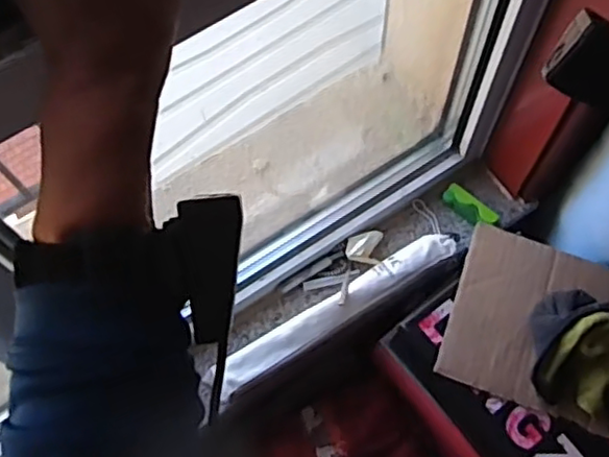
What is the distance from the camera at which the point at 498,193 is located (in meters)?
0.908

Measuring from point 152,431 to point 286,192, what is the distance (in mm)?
625

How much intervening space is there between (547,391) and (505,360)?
0.172ft

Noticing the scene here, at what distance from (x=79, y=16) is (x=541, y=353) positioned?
23.22 inches

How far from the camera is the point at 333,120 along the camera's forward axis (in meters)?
1.003

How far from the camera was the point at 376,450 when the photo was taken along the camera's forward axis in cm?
93.8

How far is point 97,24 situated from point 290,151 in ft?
2.271

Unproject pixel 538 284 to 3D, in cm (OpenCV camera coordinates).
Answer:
(26.6, 6.3, 76.0)

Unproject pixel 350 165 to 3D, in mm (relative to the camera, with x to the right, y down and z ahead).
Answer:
(65, -89, 935)

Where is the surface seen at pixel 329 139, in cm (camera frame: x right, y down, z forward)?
(3.6, -13.2, 98.4)

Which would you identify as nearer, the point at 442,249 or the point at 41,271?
the point at 41,271

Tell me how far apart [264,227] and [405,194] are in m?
0.198

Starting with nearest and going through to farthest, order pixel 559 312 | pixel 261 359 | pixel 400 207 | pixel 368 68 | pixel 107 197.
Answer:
1. pixel 107 197
2. pixel 559 312
3. pixel 261 359
4. pixel 400 207
5. pixel 368 68

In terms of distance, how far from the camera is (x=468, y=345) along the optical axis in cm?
73.1

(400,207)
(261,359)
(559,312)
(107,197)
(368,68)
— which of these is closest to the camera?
(107,197)

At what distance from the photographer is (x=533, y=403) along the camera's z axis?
721 millimetres

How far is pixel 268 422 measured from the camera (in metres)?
0.914

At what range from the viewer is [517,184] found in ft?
2.905

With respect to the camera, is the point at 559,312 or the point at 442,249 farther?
the point at 442,249

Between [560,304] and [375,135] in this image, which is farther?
[375,135]

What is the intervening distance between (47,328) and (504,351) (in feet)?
1.839

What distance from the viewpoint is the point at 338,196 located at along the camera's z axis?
35.30 inches

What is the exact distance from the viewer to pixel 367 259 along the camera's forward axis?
0.858 m
